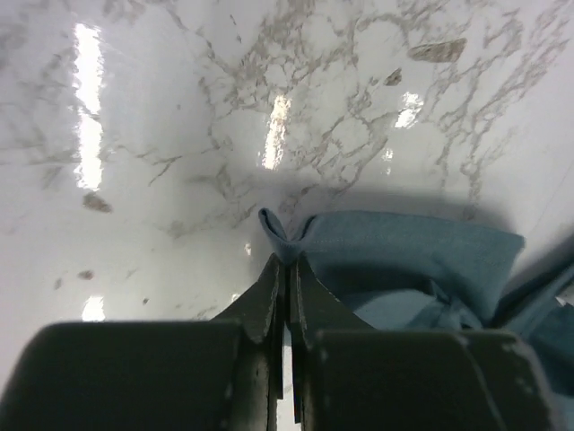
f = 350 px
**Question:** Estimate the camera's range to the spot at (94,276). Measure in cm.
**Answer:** 14.6 centimetres

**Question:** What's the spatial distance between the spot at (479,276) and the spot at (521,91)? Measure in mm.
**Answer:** 99 millimetres

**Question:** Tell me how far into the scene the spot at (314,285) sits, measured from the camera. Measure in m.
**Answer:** 0.104 metres

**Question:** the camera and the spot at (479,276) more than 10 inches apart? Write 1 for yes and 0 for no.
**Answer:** 0

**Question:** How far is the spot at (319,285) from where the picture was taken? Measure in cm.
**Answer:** 10.4 centimetres

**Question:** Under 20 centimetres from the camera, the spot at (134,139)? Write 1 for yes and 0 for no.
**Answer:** 1

